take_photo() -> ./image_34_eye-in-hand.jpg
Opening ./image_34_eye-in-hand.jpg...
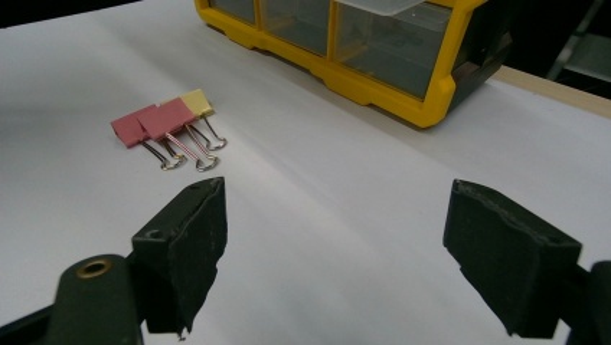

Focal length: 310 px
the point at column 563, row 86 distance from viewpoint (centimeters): 35.9
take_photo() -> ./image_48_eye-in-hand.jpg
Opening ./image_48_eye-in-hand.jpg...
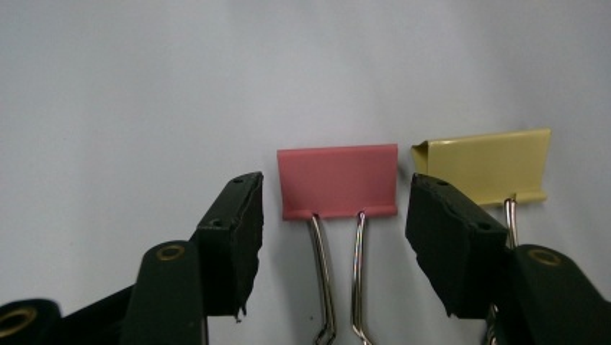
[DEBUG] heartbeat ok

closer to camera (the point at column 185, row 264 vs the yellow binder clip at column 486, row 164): point at column 185, row 264
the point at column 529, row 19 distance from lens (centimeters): 14.4
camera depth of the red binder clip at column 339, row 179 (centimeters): 9.9
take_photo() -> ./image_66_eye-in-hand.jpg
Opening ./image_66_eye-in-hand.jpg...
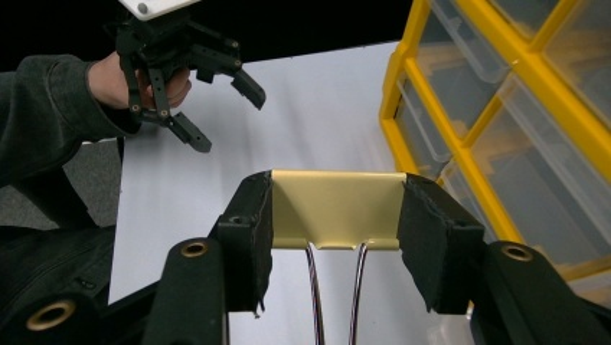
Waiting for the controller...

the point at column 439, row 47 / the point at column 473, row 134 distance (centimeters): 9.2
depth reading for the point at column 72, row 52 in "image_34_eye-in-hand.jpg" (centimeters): 41.7
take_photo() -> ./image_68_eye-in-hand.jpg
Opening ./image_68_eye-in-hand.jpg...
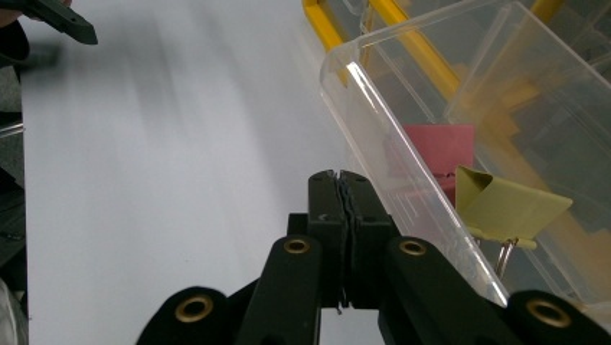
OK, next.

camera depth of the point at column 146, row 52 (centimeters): 38.1
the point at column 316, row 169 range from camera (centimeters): 30.5
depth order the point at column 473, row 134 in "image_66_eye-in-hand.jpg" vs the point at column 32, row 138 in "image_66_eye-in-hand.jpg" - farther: point at column 32, row 138 in "image_66_eye-in-hand.jpg"
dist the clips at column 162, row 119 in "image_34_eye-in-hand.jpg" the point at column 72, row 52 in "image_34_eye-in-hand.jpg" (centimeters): 26.1
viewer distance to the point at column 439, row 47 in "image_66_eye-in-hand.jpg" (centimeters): 28.4
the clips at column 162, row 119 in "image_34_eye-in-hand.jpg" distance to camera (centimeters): 27.5
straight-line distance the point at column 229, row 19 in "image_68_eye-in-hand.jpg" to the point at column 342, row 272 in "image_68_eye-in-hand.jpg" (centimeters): 40.7
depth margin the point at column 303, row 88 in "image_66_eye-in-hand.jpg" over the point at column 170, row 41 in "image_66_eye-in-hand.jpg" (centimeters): 18.8
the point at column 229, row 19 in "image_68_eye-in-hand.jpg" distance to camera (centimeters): 40.2
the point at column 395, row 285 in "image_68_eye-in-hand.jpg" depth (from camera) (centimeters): 6.4
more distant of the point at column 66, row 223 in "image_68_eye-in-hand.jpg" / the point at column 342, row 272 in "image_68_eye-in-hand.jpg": point at column 66, row 223 in "image_68_eye-in-hand.jpg"
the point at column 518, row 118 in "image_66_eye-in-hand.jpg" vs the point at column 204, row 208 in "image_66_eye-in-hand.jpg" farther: point at column 204, row 208 in "image_66_eye-in-hand.jpg"
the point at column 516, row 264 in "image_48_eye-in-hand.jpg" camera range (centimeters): 6.1
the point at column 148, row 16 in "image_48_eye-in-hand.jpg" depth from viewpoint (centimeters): 15.6
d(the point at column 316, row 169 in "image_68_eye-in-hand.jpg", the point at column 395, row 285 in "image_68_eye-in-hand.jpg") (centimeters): 24.2
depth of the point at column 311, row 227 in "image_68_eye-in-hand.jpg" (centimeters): 7.8
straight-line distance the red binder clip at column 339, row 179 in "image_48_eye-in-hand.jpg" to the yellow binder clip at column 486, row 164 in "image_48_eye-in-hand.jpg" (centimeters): 4.6
